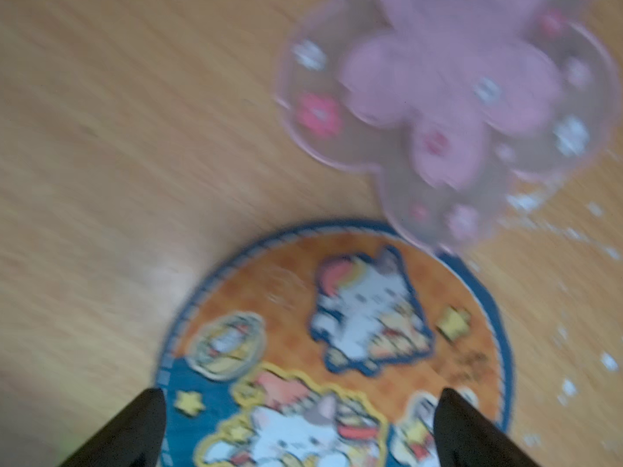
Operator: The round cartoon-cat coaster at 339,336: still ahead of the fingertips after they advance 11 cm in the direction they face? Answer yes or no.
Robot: no
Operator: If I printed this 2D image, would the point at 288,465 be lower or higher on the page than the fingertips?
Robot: The point at 288,465 is lower in the 2D image.
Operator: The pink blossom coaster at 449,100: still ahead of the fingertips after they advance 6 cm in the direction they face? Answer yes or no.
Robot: yes
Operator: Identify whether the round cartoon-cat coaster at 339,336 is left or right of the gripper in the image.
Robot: Right, that's it.
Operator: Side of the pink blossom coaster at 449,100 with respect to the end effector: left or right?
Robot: For the pink blossom coaster at 449,100, it's right.
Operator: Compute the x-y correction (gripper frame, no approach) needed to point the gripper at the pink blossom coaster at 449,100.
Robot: It's 7.5 cm to the right and 7.9 cm up.
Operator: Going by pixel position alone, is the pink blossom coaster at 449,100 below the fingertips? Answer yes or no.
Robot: No.
